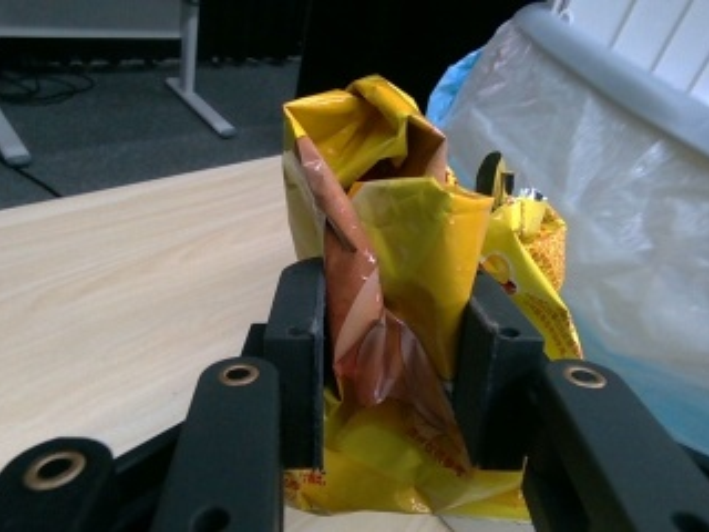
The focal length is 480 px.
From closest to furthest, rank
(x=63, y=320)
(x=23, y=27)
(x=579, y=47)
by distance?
(x=579, y=47), (x=63, y=320), (x=23, y=27)

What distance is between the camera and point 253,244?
425mm

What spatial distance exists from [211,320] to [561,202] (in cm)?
26.6

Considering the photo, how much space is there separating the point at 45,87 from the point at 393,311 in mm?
2178

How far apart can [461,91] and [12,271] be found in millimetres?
325

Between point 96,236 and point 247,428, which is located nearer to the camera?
point 247,428

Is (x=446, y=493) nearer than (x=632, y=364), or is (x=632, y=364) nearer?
(x=446, y=493)

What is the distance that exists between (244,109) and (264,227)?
5.847ft

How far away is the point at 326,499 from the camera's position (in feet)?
0.323

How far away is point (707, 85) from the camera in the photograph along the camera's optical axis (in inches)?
10.25

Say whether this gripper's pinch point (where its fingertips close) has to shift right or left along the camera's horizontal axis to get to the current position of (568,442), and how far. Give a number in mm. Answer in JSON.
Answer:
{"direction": "right", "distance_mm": 21}

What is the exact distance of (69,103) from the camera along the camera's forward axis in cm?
174.5

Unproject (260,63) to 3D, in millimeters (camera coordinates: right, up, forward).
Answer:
(-503, 1081, 2529)

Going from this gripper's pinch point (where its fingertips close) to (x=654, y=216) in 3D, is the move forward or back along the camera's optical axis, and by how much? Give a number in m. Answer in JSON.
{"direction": "forward", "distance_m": 0.029}

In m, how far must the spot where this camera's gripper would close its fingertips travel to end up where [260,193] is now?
0.396

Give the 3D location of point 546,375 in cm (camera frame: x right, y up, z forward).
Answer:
(2.8, -1.6, 7.2)

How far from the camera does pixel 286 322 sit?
77mm

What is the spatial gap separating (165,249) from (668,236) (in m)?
0.352

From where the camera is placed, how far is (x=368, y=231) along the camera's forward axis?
0.092 meters

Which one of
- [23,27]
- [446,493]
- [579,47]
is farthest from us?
[23,27]

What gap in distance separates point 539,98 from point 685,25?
0.118 m

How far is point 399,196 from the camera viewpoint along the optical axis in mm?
85

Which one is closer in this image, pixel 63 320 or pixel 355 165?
pixel 355 165

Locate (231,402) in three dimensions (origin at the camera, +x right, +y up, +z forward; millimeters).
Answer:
(-16, -18, 62)

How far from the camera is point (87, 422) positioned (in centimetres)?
26.9

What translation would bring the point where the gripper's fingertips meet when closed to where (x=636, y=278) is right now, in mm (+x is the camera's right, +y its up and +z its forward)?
(77, 3, 31)

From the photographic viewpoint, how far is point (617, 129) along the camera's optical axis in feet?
0.502
